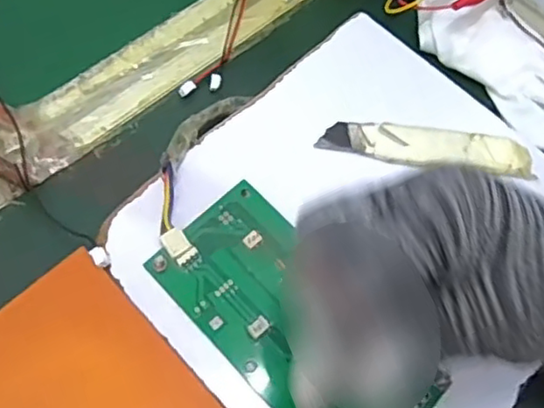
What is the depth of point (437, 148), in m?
0.342
